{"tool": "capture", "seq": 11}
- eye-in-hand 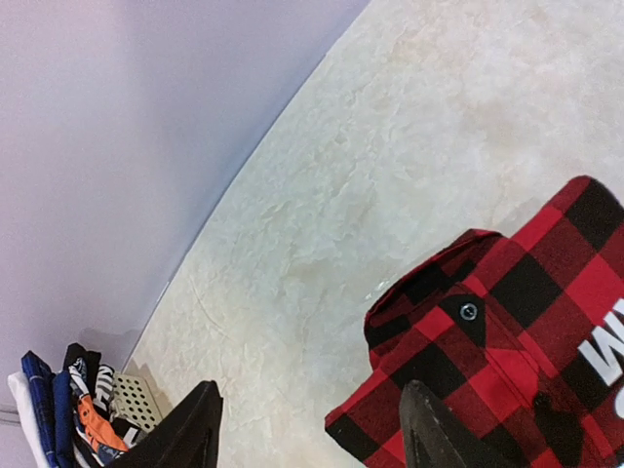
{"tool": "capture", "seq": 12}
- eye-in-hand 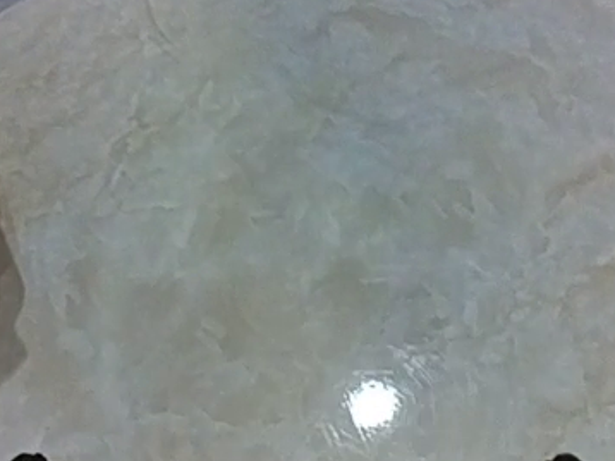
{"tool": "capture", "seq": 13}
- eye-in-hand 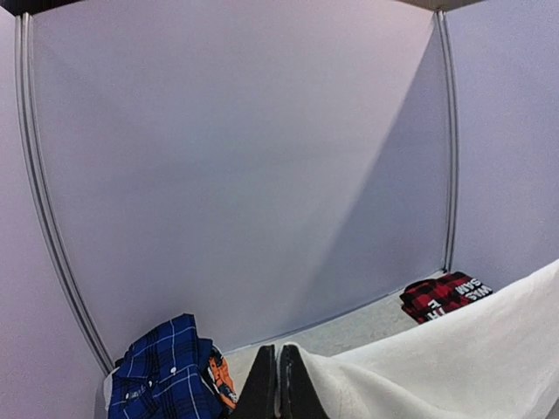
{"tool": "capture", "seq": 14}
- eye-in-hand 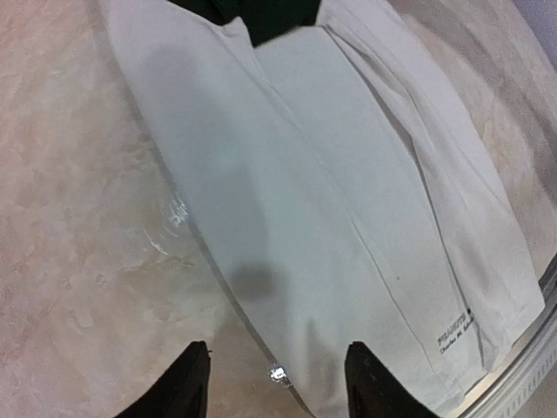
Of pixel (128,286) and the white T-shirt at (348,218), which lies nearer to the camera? pixel (128,286)
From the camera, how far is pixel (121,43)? 18.6 centimeters
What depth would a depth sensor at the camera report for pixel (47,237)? 16.8 centimeters
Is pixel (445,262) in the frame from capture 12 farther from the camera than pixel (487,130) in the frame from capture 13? no
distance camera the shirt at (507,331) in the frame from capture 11 18.7 centimeters
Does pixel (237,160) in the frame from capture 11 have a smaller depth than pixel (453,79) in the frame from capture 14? no
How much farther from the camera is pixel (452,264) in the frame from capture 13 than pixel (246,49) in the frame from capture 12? 63.3 centimeters
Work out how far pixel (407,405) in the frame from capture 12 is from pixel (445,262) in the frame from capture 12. 7.3 centimeters
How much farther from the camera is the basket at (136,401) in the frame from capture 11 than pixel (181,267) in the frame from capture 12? 9.5 centimeters
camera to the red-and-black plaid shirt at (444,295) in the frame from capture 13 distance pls 78.1 centimeters
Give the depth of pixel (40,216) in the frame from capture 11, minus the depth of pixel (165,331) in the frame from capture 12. 6.3 centimeters
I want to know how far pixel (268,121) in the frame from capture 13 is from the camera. 67.0 centimeters
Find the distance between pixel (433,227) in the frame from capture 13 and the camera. 94.9 centimeters
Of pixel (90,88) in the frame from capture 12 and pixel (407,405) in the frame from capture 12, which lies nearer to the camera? pixel (407,405) in the frame from capture 12
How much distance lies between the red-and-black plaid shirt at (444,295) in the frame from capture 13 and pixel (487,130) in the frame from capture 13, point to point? 53.2 centimeters
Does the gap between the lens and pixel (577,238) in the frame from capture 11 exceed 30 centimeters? no
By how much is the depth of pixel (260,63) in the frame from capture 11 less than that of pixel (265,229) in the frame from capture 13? 26.3 centimeters
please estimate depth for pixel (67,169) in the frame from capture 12 35.4 centimeters
